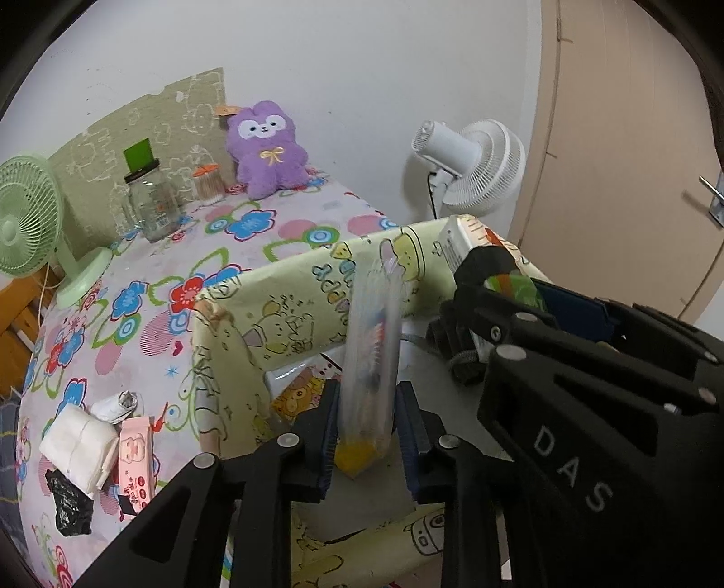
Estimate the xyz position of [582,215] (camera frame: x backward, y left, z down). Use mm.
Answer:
(-741, -797, -372)

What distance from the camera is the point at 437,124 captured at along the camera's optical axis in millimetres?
510

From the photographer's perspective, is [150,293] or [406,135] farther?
[406,135]

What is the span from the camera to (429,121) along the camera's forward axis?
52.5 cm

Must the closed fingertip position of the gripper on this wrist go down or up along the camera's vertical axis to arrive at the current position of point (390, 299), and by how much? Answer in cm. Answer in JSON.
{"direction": "up", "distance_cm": 4.2}

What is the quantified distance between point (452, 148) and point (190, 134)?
0.577 m

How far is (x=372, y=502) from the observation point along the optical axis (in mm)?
144

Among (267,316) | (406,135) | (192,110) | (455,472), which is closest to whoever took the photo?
(455,472)

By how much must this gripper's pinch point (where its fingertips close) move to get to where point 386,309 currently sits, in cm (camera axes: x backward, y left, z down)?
(0.7, -1.0, -3.8)

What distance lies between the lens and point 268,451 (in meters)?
0.069

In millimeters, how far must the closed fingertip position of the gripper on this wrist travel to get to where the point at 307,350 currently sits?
74

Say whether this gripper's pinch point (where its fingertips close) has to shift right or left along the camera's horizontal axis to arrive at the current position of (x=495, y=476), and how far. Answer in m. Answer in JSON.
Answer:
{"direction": "right", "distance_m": 0.033}

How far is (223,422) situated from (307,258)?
3.88 inches

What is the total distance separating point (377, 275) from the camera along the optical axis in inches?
4.98

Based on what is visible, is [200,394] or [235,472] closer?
[235,472]

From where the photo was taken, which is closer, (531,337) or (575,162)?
(531,337)

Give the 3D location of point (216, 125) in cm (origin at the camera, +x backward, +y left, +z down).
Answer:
(-41.4, 30.8, -39.4)

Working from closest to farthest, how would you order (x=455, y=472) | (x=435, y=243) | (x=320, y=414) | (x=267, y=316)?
(x=455, y=472) < (x=320, y=414) < (x=267, y=316) < (x=435, y=243)

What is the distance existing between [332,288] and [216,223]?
1.152ft

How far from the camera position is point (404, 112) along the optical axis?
23.29 inches

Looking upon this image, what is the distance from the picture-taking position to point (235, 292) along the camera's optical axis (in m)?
0.143

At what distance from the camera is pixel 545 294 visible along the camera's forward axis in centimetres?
11.3

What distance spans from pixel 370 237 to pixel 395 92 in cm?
64.9

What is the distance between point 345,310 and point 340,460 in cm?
9.6

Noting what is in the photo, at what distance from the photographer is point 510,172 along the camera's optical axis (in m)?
0.501

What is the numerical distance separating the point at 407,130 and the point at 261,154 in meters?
0.437

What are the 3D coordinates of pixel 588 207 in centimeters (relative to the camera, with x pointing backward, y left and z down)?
(-70.6, -80.1, -39.1)
